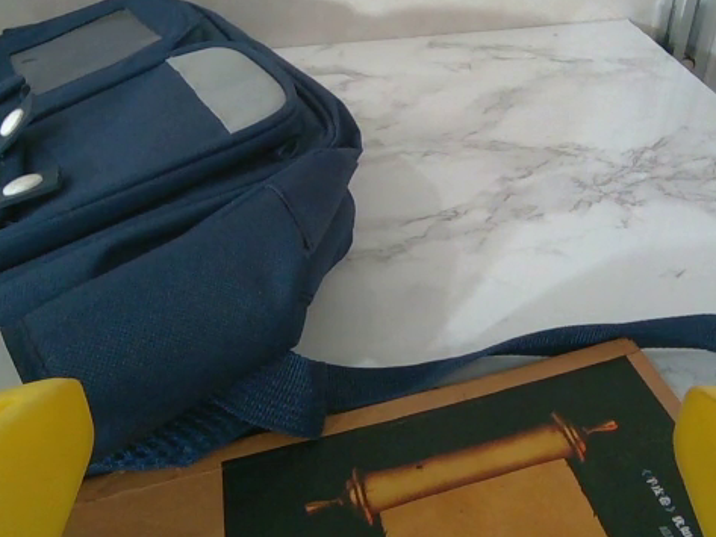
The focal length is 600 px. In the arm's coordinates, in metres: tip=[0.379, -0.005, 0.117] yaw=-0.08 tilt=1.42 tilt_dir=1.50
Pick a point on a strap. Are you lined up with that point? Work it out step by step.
Strap: pixel (291, 395)
Going straight down, the gripper lands: below the picture
Gap right in the picture ≈ -0.033 m
Gap up in the picture ≈ 0.059 m
Picture right, in the arm's axes = (cos(yaw), sin(yaw)) = (cos(-0.08), sin(-0.08)) = (0.997, -0.080)
Picture up, in the arm's axes = (-sin(yaw), cos(yaw)) = (0.080, 0.997)
Move = gap right × picture right + gap up × picture up = -0.033 × (0.997, -0.080) + 0.059 × (0.080, 0.997) = (-0.028, 0.061) m
Target = tip + move = (0.379, -0.005) + (-0.028, 0.061) = (0.351, 0.056) m
Length of the move = √((-0.028)² + 0.061²) = 0.067 m
Lined up (within 0.02 m)? 0.067 ≥ 0.02, so no
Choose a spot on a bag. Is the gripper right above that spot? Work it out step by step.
Bag: pixel (126, 203)
Going straight down, the gripper lands: below the picture
Gap right in the picture ≈ -0.090 m
Gap up in the picture ≈ 0.107 m
Picture right, in the arm's axes = (cos(yaw), sin(yaw)) = (cos(-0.08), sin(-0.08)) = (0.997, -0.080)
Picture up, in the arm's axes = (-sin(yaw), cos(yaw)) = (0.080, 0.997)
Move = gap right × picture right + gap up × picture up = -0.090 × (0.997, -0.080) + 0.107 × (0.080, 0.997) = (-0.081, 0.114) m
Target = tip + move = (0.379, -0.005) + (-0.081, 0.114) = (0.298, 0.109) m
Length of the move = √((-0.081)² + 0.114²) = 0.140 m
Lined up (within 0.02 m)? 0.140 ≥ 0.02, so no
